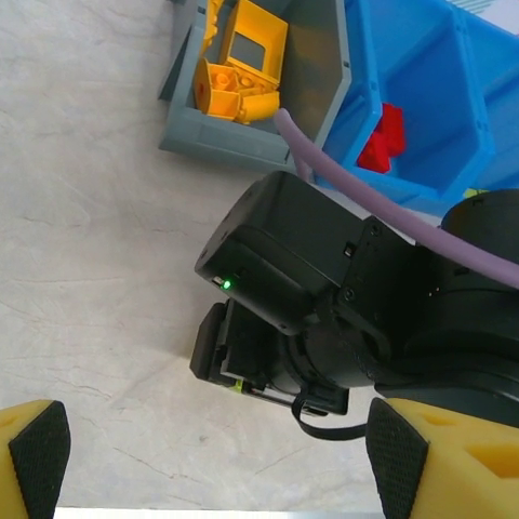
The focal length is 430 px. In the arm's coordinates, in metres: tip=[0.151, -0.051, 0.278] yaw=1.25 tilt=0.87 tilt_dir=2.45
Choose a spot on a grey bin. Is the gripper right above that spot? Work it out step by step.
Grey bin: pixel (307, 97)
Going straight down, the gripper lands at: (78, 415)
Offset right in the picture ≈ 0.189 m
Offset up in the picture ≈ 0.305 m
Picture right, in the arm's axes = (cos(yaw), sin(yaw)) = (cos(1.25), sin(1.25)) = (0.315, 0.949)
Picture up, in the arm's axes = (-sin(yaw), cos(yaw)) = (-0.949, 0.315)
Move = offset right × picture right + offset up × picture up = 0.189 × (0.315, 0.949) + 0.305 × (-0.949, 0.315) = (-0.230, 0.275) m
New position = tip + move = (0.151, -0.051) + (-0.230, 0.275) = (-0.079, 0.224) m
Distance to move = √((-0.230)² + 0.275²) = 0.359 m
Lined up (within 0.02 m)? 0.359 ≥ 0.02, so no
